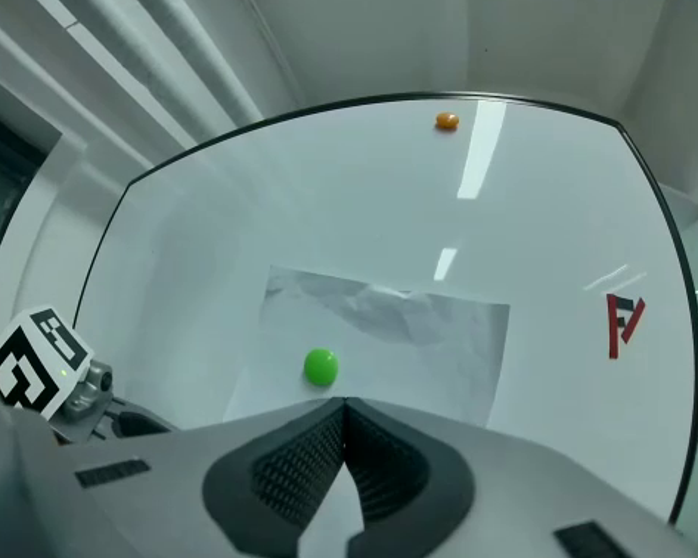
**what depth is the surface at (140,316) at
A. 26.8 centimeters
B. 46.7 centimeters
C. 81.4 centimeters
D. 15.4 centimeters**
A. 26.8 centimeters

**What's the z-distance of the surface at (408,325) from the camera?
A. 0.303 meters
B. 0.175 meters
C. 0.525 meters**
B. 0.175 meters

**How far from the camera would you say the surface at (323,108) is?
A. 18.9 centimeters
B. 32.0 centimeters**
B. 32.0 centimeters

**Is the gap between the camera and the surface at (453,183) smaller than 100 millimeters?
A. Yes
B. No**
B. No

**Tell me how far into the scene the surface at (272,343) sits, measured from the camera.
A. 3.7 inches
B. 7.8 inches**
B. 7.8 inches

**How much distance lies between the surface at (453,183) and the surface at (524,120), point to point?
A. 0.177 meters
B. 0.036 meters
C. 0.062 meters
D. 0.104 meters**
A. 0.177 meters

